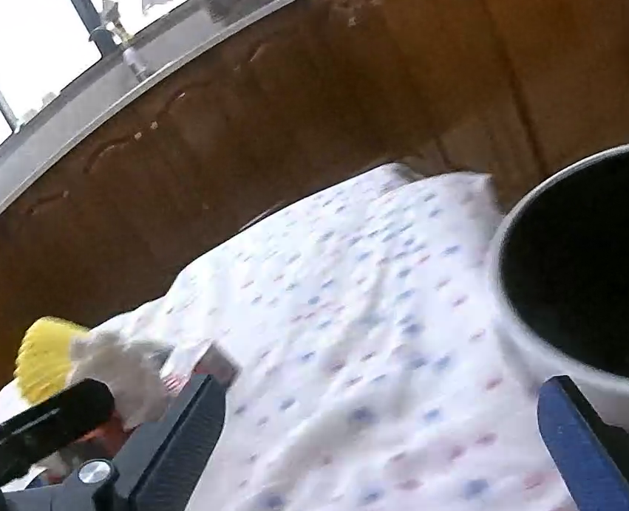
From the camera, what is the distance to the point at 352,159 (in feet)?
5.66

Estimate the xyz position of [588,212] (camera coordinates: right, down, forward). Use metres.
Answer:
(0.182, -0.030, 0.266)

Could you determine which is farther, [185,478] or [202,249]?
[202,249]

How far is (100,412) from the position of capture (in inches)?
5.98

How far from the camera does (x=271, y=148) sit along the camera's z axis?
1640mm

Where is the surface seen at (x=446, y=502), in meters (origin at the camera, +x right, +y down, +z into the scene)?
(0.054, 0.108, 0.172)

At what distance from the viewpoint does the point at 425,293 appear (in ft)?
0.95

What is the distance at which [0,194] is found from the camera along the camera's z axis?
77.48 inches

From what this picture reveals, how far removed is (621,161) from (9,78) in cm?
262.7

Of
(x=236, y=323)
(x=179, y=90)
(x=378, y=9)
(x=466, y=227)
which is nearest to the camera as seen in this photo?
(x=466, y=227)

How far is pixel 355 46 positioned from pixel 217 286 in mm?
1100

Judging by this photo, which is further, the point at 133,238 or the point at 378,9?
the point at 133,238

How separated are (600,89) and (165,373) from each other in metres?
0.63

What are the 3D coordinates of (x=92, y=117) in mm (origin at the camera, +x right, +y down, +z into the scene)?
(-1097, -658, 1956)

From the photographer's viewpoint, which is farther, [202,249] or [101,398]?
[202,249]

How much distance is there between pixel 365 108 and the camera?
1632mm

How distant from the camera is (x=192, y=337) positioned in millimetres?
427

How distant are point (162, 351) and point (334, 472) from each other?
19.8cm

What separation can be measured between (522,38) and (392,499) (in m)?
0.68

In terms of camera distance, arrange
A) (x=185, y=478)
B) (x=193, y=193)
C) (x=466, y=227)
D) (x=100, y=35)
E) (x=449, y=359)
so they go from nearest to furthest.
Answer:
(x=185, y=478), (x=449, y=359), (x=466, y=227), (x=193, y=193), (x=100, y=35)

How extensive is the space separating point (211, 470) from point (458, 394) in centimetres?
16.9

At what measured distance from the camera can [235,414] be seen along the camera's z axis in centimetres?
30.3

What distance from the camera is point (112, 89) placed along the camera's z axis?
6.333 ft
